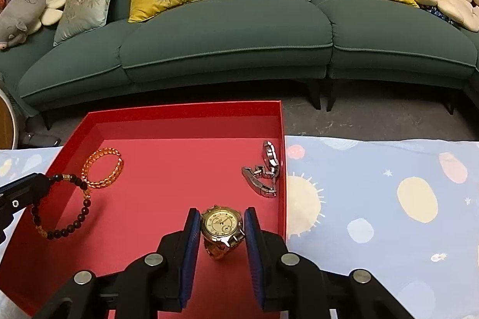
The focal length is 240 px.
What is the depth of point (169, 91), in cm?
113.0
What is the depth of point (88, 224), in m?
0.213
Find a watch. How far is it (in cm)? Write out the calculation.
Pixel: (221, 223)
Edges: (217, 205), (227, 253)
Span in the image = sqrt((227 - 217)^2 + (253 - 205)^2) = 49 px
Real span ≈ 2.6 cm
Depth = focal length * real span / span in the image = 240 * 2.6 / 49 = 12.7 cm
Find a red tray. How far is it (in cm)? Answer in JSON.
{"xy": [185, 155], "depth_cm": 25.9}
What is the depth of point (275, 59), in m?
0.667
